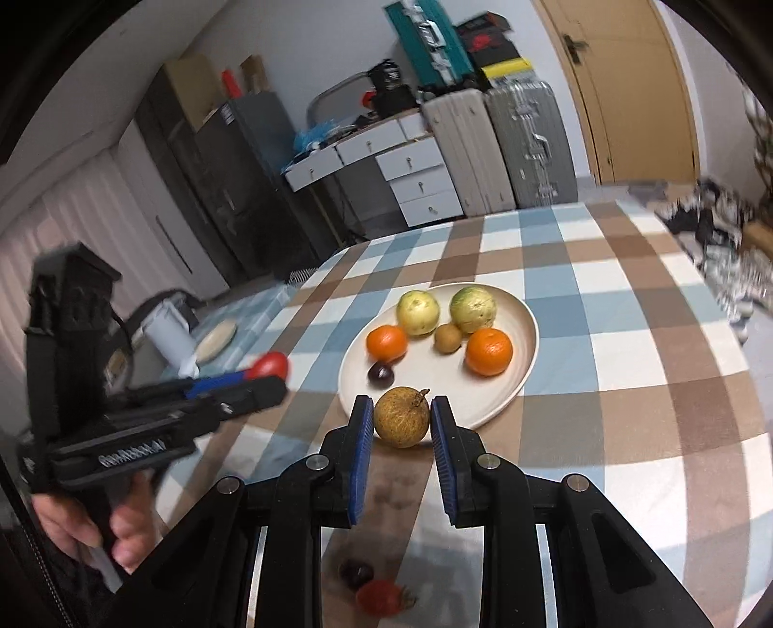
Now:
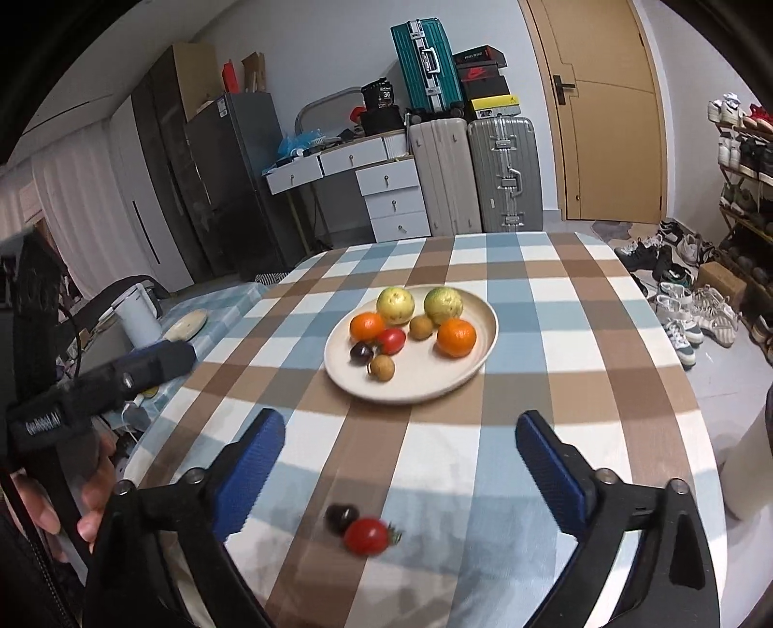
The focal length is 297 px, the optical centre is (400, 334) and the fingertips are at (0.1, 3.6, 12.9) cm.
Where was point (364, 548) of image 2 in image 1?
[374, 613]
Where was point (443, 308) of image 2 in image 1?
[472, 315]
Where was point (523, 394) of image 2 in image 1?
[570, 424]
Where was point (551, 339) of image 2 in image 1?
[602, 343]
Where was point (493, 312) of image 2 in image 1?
[531, 314]
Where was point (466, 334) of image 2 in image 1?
[499, 349]
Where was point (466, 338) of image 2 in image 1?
[499, 354]
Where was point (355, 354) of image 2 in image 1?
[372, 377]
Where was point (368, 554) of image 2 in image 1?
[381, 615]
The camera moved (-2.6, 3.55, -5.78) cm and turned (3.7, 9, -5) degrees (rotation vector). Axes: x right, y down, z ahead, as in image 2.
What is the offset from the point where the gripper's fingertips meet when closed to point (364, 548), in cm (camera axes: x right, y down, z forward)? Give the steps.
Same point in image 1: (374, 613)
Lens distortion: too large to triangulate
Estimated depth ~ 16.8 cm
Right of the camera ~ -2.5 cm
Down from the camera ~ 15.1 cm
Offset = (right, down, depth) - fingertips = (-2.5, 15.1, 16.8) - (0.1, 3.6, 12.9) = (-2.6, 11.5, 3.9) cm
Between the fingers? no
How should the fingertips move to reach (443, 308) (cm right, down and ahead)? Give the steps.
Same point in image 1: (472, 315)
Lens distortion: small
With the camera's turn undone = (472, 315) rotated by (-3.7, -9, 5) degrees = (425, 339)
Disparity in y = 339 - 308 = 31 px
Pixels from centre = 339 - 334 = 5 px
Depth = (focal length * move down - pixels from centre * move ahead) / disparity = (297 * 3.55 - 5 * (-5.78)) / 31 = (1054.35 - (-28.9)) / 31 = 1083.25 / 31 = 34.9 cm
Right of the camera = (x - centre x) * depth / focal length = (443 - 400) * 34.9 / 297 = 5.1 cm
Down from the camera = (y - centre y) * depth / focal length = (308 - 334) * 34.9 / 297 = -3.1 cm
Offset = (right, down, depth) - fingertips = (5.1, -3.1, 34.9) - (0.1, 3.6, 12.9) = (5.0, -6.7, 22.0) cm
Between the fingers? no
